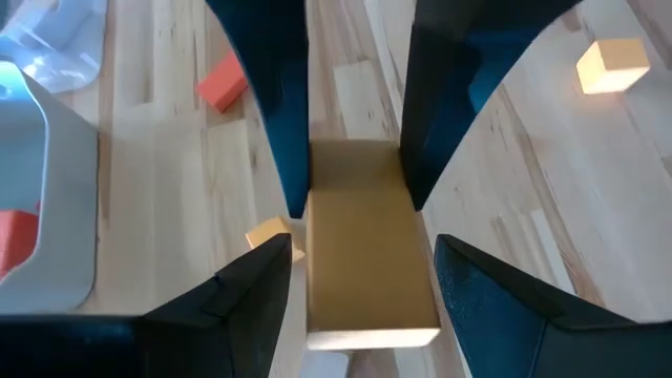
The pale wooden cube located at x=612, y=64 sideways from the fingers: how far? Report lengths in centimetres.
18.9cm right
how far is the pale wooden cube located at x=612, y=64 in front of gripper along the direction its pointing
Report lengths in centimetres.
16.7cm
Tell me whether the orange cube located at x=19, y=224 is left or right of the end effector.
Left
The orange cube located at x=19, y=224: how far in front of the fingers, along the direction the hand points? Report lengths in centimetres.
15.2cm
